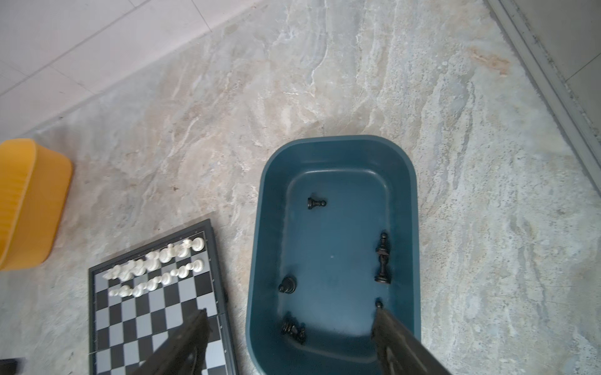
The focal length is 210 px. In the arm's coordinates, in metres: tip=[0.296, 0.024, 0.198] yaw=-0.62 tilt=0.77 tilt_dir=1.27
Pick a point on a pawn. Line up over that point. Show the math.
Pawn: pixel (316, 202)
Where the gripper would land: (331, 281)
Gap right in the image: about -0.013 m
Gap up in the image: about 0.095 m
Image right, in the arm's axes = (cos(yaw), sin(yaw)) = (cos(-0.62), sin(-0.62)) = (0.814, -0.581)
Image up, in the arm's axes = (-sin(yaw), cos(yaw)) = (0.581, 0.814)
Move = gap right * image right + gap up * image up = -0.013 * (0.814, -0.581) + 0.095 * (0.581, 0.814) = (0.045, 0.085) m
New position = tip + move = (0.296, 0.024) + (0.045, 0.085) = (0.341, 0.109) m
Length of the move = sqrt(0.045^2 + 0.085^2) = 0.096 m
Lined up already (within 0.02 m)? 0.096 >= 0.02, so no
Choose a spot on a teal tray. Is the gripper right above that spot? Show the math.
Teal tray: pixel (338, 140)
Where the gripper would land: (331, 281)
Gap right in the image: about 0.024 m
Gap up in the image: about 0.145 m
Image right, in the arm's axes = (cos(yaw), sin(yaw)) = (cos(-0.62), sin(-0.62)) = (0.814, -0.581)
Image up, in the arm's axes = (-sin(yaw), cos(yaw)) = (0.581, 0.814)
Move = gap right * image right + gap up * image up = 0.024 * (0.814, -0.581) + 0.145 * (0.581, 0.814) = (0.104, 0.104) m
New position = tip + move = (0.296, 0.024) + (0.104, 0.104) = (0.400, 0.128) m
Length of the move = sqrt(0.104^2 + 0.104^2) = 0.147 m
Lined up (within 0.02 m)? 0.147 >= 0.02, so no
